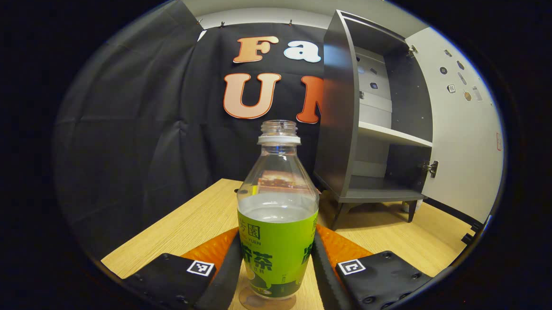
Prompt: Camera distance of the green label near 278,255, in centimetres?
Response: Around 8.5 cm.

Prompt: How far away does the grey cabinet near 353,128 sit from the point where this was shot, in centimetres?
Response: The depth is 32.1 cm.

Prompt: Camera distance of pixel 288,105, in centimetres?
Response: Estimated at 74.7 cm.

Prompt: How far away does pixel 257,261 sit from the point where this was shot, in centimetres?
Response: 8.8 cm.

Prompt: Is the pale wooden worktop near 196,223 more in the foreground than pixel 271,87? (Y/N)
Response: Y

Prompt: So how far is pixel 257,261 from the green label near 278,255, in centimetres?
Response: Looks like 2.0 cm.

